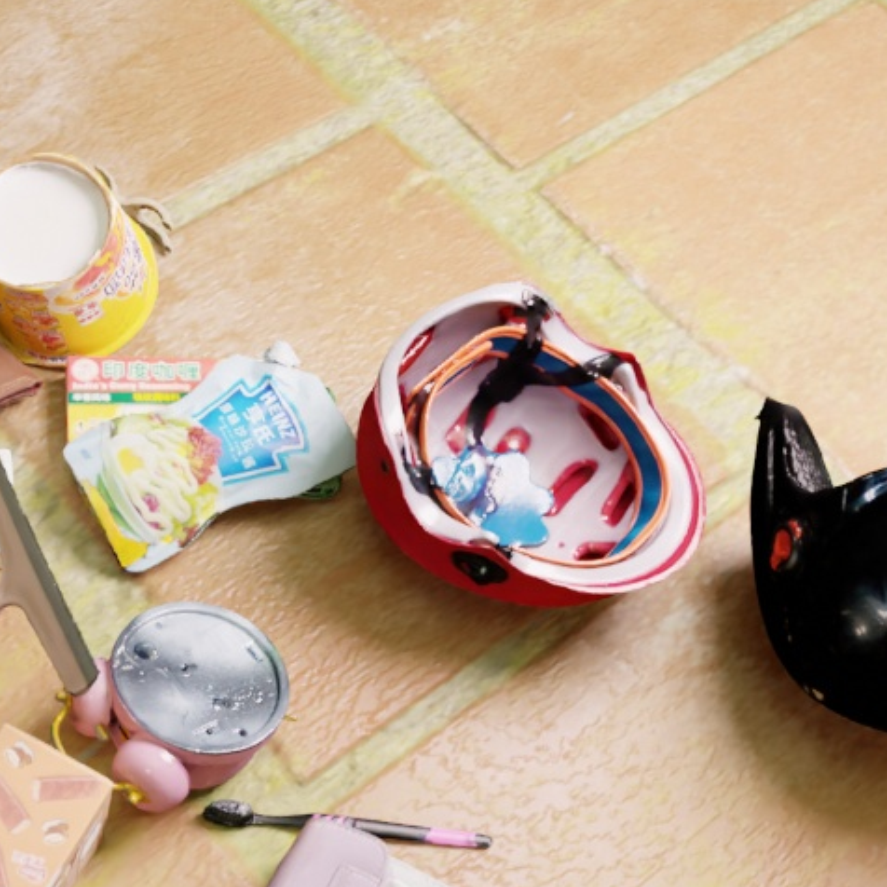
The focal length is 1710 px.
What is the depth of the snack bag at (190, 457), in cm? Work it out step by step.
Endpoints: (62, 453), (353, 453)
Actual span ≈ 20.5 cm
Span in pixels = 353 - 62 = 291 px
Distance = focal length · actual span / span in pixels = 1710 · 20.5 / 291 = 120.5 cm
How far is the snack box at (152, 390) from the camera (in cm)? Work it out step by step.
Endpoints: (65, 415), (222, 360)
Actual span ≈ 12.2 cm
Span in pixels = √((222 - 65)² + (415 - 360)²) = 166 px
Distance = focal length · actual span / span in pixels = 1710 · 12.2 / 166 = 125.7 cm
